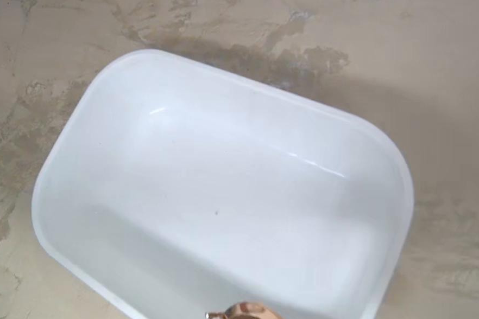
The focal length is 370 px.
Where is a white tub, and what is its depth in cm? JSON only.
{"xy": [216, 191], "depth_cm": 30.8}
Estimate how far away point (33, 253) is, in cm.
35.0
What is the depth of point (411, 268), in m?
0.249
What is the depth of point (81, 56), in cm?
41.1
